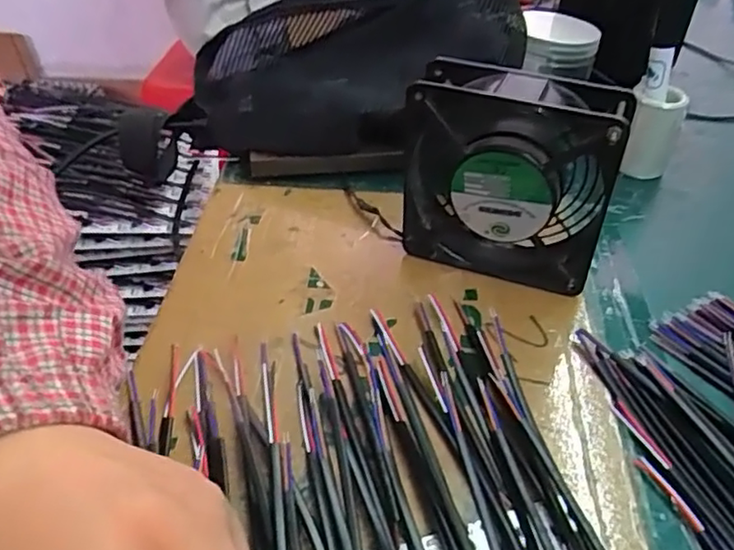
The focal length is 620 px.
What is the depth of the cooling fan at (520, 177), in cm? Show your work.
Opposite edges: (405, 101), (627, 145)
True size ~ 13.7 cm
Apparent size = sqrt((627 - 405)**2 + (145 - 101)**2) = 226 px
Distance from the camera = focal length * true size / apparent size = 620 * 13.7 / 226 = 37.6 cm
